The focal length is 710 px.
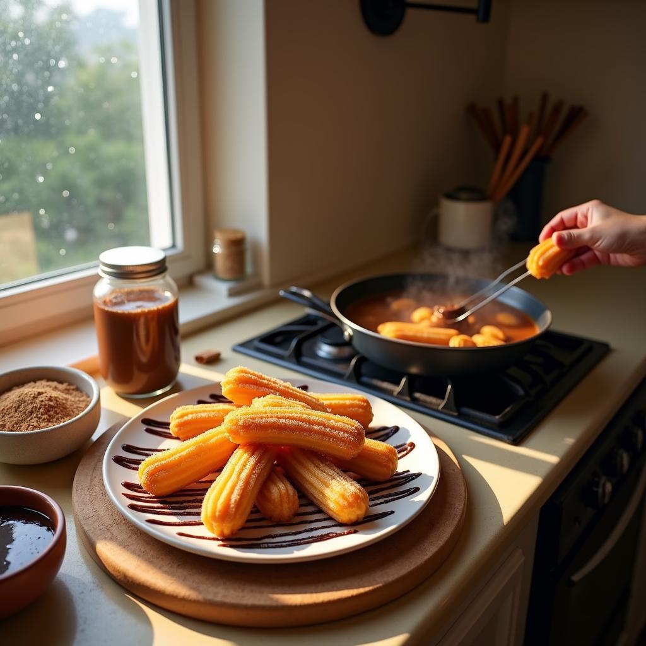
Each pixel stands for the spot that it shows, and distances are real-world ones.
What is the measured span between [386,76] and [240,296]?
66 centimetres

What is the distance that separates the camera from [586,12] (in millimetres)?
1927

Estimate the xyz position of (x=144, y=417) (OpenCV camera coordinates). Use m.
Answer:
(-0.25, 0.13, 0.98)

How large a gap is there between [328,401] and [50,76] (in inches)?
32.2

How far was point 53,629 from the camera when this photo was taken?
0.68m

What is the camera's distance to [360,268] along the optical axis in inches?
71.0

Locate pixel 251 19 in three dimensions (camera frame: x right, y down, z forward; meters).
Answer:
(-0.14, -0.58, 1.37)

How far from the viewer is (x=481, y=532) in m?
0.83

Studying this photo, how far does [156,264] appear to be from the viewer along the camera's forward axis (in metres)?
1.04

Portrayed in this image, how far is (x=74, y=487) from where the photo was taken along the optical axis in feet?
2.82

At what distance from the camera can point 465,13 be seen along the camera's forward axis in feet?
5.87

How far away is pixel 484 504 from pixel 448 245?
3.63 ft

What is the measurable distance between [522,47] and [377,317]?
121cm

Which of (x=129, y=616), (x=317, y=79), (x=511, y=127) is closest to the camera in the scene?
(x=129, y=616)

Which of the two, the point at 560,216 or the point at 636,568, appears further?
the point at 636,568

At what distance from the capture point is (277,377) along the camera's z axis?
1.19 m

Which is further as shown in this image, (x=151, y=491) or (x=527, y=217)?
(x=527, y=217)

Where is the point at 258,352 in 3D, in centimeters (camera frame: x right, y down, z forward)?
(-11, 5, 128)

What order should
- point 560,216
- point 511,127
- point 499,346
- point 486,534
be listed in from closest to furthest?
1. point 486,534
2. point 499,346
3. point 560,216
4. point 511,127

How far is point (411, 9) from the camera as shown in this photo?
171 centimetres

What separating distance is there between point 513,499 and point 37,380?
669mm

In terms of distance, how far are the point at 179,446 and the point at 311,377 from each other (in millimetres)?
387

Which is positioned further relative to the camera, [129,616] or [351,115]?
[351,115]
